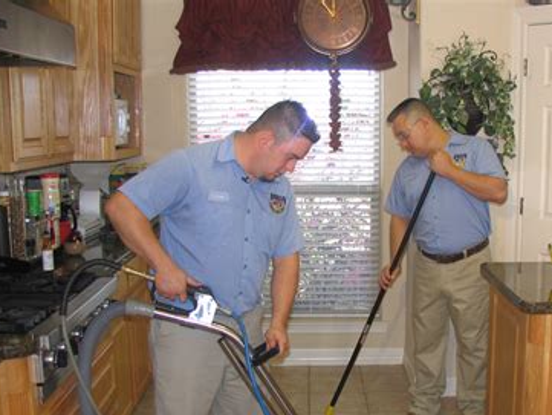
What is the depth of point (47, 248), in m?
3.601
